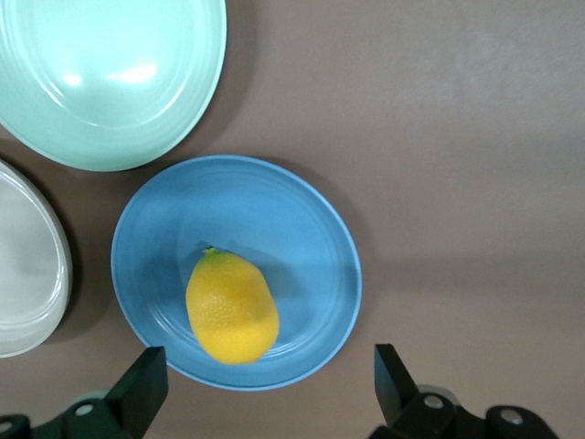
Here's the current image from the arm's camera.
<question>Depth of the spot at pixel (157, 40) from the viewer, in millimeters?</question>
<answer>244 millimeters</answer>
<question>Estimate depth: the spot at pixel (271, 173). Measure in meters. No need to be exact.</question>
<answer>0.25 meters</answer>
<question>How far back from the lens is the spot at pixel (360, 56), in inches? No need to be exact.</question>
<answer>9 inches</answer>
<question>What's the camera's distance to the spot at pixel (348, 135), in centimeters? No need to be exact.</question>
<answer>26 centimeters</answer>
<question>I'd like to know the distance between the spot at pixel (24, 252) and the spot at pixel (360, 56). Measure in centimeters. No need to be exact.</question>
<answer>31 centimeters</answer>
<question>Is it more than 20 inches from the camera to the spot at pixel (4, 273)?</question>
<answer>Nope</answer>
